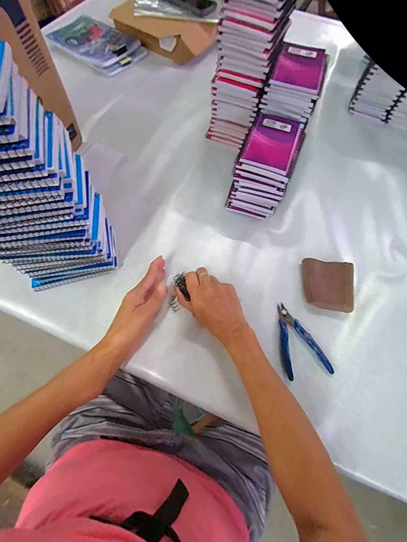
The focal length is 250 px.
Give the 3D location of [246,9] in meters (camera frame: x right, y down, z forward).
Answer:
(0.064, -0.392, 0.372)

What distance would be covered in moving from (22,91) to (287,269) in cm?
42.4

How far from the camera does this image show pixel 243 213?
508 mm

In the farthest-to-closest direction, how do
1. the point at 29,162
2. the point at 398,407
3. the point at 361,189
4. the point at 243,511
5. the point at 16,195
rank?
the point at 361,189 → the point at 243,511 → the point at 398,407 → the point at 16,195 → the point at 29,162

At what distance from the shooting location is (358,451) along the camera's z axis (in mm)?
343

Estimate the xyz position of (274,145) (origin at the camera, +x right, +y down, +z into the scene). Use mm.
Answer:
(122, -217, 430)

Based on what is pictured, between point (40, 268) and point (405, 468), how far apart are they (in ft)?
1.945

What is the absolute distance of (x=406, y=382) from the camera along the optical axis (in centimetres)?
38.4

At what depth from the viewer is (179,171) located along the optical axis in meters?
0.544

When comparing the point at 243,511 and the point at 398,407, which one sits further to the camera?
the point at 243,511

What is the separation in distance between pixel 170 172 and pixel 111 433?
1.725 feet

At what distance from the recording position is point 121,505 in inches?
12.39

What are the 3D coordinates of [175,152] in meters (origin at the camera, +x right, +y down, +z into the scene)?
(-0.065, -0.269, 0.564)

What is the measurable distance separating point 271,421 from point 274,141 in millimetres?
435

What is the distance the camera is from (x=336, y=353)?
1.293 feet

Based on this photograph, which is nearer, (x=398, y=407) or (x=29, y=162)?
(x=29, y=162)

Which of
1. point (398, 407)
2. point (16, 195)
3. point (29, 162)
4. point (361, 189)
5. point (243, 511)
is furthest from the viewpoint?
point (361, 189)

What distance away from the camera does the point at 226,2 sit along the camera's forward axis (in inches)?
14.64

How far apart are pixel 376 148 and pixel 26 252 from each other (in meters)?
0.789

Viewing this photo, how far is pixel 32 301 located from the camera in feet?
1.333

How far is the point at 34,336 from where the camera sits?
4.042 ft

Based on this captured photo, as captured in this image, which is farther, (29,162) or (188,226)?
(188,226)

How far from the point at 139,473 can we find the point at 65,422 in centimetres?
21.6
